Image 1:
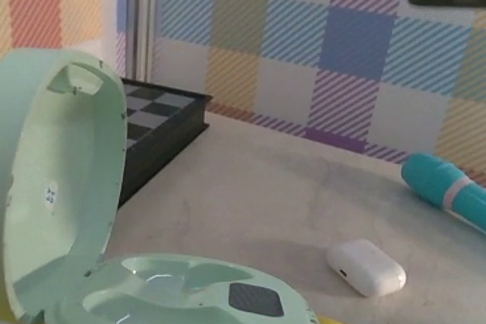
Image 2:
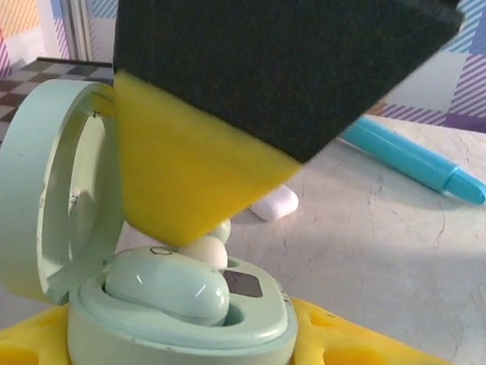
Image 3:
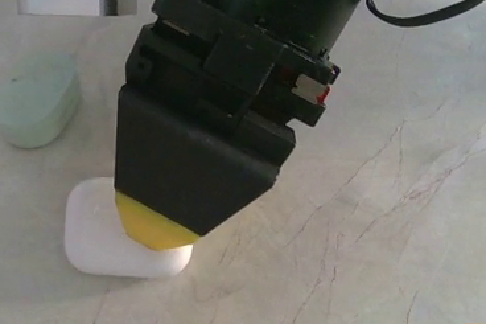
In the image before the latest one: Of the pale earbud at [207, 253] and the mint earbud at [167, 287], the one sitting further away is the pale earbud.
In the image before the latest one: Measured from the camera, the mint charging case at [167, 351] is 5cm away.
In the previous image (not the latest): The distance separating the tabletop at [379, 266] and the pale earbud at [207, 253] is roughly 31cm.
